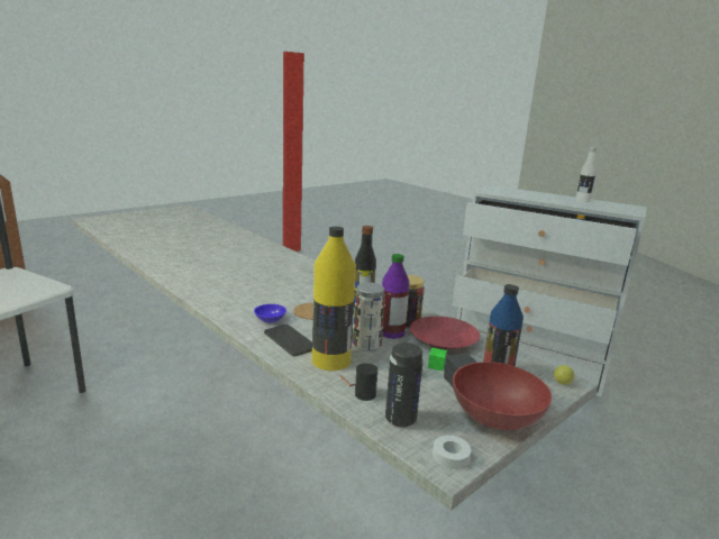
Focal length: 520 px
Measured from the camera, the bottle at (504, 328) is 1.09 m away.
The scene depth at pixel (123, 423) is 1.98 m.
Checking the jar at (369, 316) against the cylinder at (366, 382), the farther from the camera turns out to be the jar.
